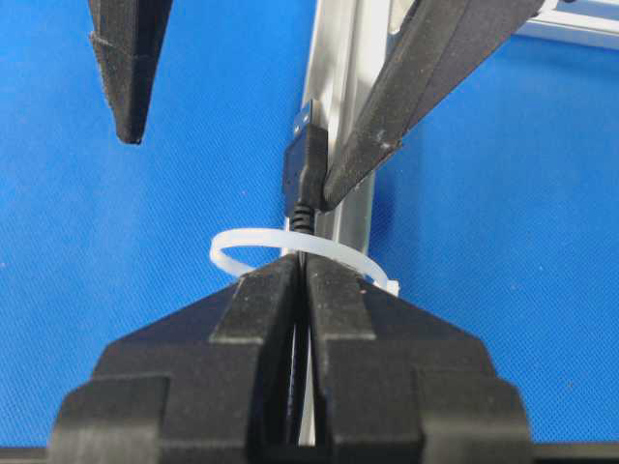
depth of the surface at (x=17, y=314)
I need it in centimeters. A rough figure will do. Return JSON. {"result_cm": 22}
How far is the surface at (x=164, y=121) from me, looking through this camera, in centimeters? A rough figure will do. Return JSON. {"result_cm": 25}
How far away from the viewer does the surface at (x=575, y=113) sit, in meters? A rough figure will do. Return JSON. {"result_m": 0.27}
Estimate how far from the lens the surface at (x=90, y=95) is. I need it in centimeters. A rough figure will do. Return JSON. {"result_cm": 26}
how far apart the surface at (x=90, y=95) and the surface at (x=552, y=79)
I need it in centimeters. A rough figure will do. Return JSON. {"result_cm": 20}
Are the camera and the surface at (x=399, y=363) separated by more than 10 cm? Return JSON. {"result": false}
